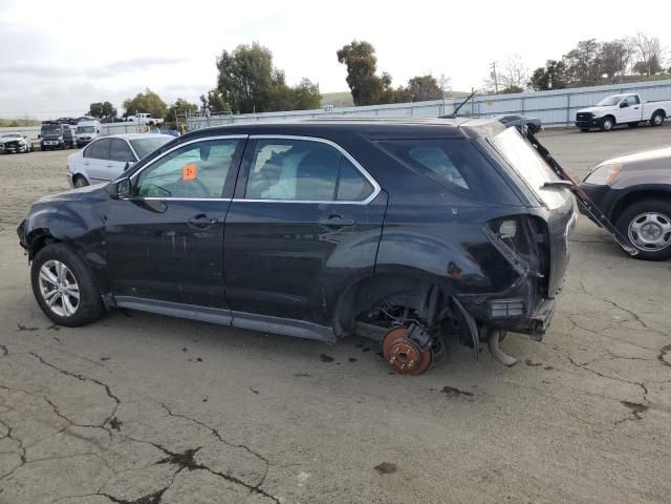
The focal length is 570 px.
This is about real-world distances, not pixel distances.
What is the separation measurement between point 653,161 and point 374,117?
12.8 ft

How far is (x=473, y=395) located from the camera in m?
3.71

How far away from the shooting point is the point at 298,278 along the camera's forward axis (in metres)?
3.97

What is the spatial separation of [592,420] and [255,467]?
1.97 m

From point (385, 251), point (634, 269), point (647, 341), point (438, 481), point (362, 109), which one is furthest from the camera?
point (362, 109)

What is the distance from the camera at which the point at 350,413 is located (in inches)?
139

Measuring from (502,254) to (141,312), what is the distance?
3441 mm

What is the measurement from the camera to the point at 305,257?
12.8 ft

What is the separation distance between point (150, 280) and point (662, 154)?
227 inches

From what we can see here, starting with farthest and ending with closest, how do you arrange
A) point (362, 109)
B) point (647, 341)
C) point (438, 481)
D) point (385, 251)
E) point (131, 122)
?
1. point (131, 122)
2. point (362, 109)
3. point (647, 341)
4. point (385, 251)
5. point (438, 481)

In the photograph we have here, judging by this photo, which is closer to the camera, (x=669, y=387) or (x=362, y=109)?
(x=669, y=387)

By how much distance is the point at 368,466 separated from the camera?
299 cm

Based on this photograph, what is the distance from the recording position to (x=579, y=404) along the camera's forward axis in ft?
11.6

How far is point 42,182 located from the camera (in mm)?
18375

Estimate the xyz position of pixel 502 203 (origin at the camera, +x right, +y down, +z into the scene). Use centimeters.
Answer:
(102, -30, 349)

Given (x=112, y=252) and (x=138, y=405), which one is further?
(x=112, y=252)

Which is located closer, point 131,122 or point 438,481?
point 438,481

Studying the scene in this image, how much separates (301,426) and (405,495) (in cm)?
83

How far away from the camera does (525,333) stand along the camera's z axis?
366 centimetres

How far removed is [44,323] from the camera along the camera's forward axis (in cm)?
515

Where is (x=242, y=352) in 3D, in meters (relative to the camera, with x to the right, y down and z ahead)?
(-0.72, 0.78, 4.46)

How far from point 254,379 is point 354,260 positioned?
1.12 m

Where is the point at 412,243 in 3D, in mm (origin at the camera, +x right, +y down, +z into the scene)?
(486, -56, 3609)
